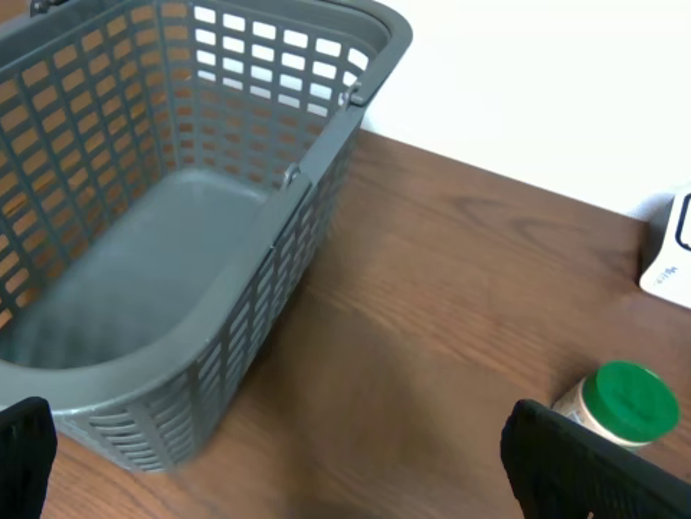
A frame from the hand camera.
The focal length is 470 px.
**Question:** From the camera's perspective, if the gripper moves sideways to knock the green lid aside, is the gripper side closest to the green lid its right or left?
**Answer:** Right

**Question:** Measuring sideways from the basket at x=78, y=167, which edge of the frame, left or right, could a ruler reach only in the longest distance?
**Answer:** Right

**Question:** Which way should the wrist camera pan, right or left, to bring the green lid to the middle of the image?
**Answer:** Right

